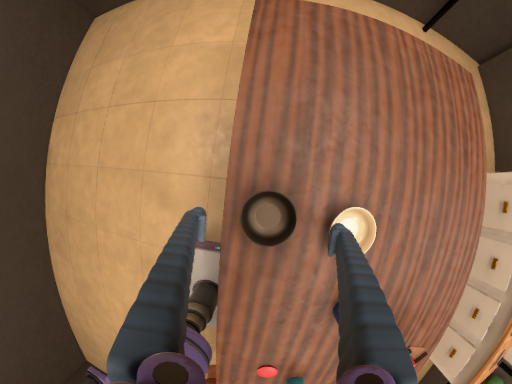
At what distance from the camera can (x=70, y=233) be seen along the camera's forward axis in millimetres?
1388

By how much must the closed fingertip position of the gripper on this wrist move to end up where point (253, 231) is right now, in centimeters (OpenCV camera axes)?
(-2.3, 2.1, 10.1)

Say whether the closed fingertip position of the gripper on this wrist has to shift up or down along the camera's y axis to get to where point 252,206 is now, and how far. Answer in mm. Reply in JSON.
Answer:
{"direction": "up", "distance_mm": 30}

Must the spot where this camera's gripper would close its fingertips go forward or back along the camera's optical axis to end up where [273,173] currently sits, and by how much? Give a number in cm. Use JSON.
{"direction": "forward", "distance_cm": 11.2}

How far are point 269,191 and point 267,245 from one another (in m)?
0.104

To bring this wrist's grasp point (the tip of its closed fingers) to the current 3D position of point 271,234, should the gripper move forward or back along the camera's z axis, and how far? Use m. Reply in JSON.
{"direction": "forward", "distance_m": 0.104}

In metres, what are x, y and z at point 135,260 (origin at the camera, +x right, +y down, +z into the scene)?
(-0.989, 0.562, 1.339)

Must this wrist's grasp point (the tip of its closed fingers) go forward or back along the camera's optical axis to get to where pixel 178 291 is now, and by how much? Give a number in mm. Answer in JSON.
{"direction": "back", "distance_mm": 216}

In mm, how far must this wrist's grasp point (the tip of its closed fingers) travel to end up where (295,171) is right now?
164

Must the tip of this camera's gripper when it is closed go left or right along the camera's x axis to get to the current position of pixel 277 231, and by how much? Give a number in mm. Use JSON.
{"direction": "right", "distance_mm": 26}

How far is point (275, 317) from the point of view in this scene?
1.380ft

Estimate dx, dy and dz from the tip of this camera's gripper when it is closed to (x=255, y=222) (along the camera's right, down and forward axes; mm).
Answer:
(-19, 4, 109)

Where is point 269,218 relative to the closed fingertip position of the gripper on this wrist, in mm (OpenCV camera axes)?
(10, -5, 109)

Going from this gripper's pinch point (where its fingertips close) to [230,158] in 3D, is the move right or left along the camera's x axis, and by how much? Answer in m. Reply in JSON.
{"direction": "left", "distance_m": 0.073}

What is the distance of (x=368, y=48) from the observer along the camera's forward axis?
38.1 cm

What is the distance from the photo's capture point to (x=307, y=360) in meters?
0.422

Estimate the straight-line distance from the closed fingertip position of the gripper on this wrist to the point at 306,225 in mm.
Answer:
145

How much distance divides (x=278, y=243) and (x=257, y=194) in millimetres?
103

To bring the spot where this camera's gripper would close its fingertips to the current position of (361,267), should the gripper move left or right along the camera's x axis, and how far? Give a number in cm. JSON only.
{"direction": "right", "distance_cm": 6.2}

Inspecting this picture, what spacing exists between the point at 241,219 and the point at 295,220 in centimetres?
10.3
